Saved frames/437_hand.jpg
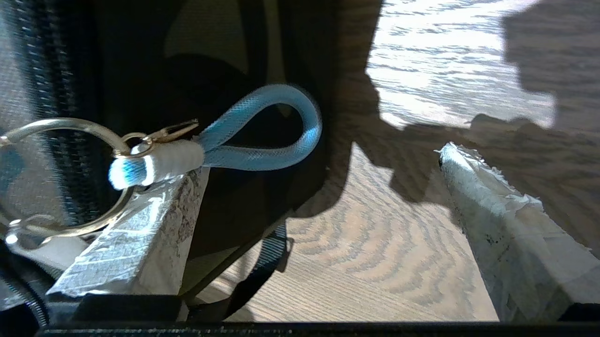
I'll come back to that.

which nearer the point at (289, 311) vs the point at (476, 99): the point at (476, 99)
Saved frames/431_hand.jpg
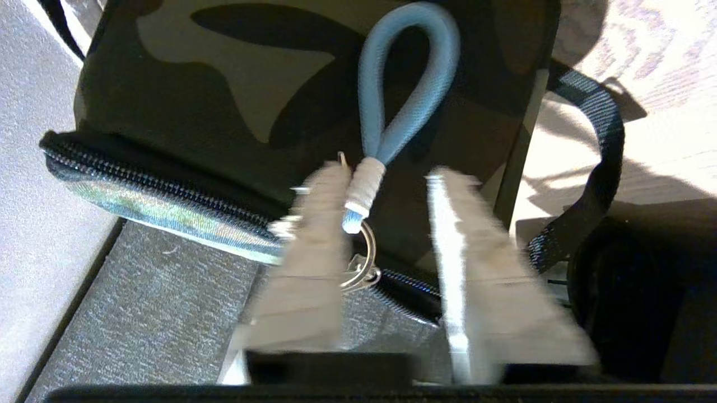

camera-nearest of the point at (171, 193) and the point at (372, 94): the point at (171, 193)
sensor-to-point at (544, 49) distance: 18.7 cm
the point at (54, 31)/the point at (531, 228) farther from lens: the point at (531, 228)
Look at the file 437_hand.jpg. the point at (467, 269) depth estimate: 22.3 cm
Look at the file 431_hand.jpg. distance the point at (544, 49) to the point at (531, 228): 31.5 cm
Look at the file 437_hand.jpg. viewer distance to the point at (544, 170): 17.9 cm
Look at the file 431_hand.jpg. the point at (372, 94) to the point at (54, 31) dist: 31.0 cm
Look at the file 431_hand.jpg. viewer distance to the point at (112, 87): 12.4 cm
